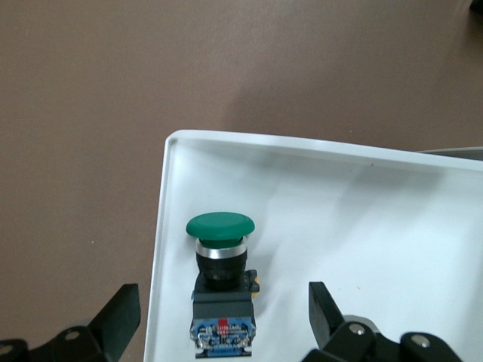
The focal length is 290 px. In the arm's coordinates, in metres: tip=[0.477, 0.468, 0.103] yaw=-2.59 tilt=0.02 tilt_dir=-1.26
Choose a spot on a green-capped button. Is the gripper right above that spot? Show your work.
Green-capped button: pixel (220, 282)
Going straight down, the gripper lands at: (224, 288)
Error right in the image ≈ -0.002 m
Error up in the image ≈ 0.005 m
Image right, in the arm's axes = (cos(yaw), sin(yaw)) = (cos(-2.59), sin(-2.59)) = (-0.852, -0.524)
Image up, in the arm's axes = (-sin(yaw), cos(yaw)) = (0.524, -0.852)
Move = error right × image right + error up × image up = -0.002 × (-0.852, -0.524) + 0.005 × (0.524, -0.852) = (0.004, -0.003) m
Target = tip + move = (0.477, 0.468) + (0.004, -0.003) = (0.481, 0.465) m
Distance to move = √(0.004² + (-0.003)²) = 0.005 m
Lined up (within 0.02 m)? 0.005 < 0.02, so yes
